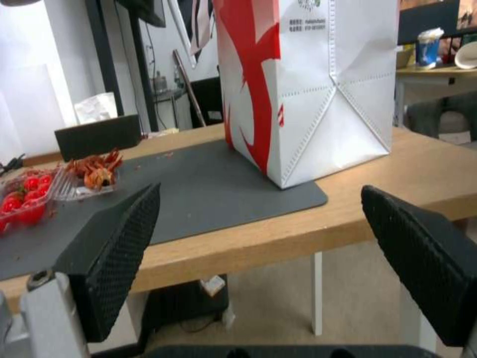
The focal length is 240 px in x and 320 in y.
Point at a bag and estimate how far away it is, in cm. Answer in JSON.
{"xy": [307, 66], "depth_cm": 30.4}
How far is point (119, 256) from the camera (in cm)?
8.2
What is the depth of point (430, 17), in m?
1.096
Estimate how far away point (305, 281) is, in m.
1.326
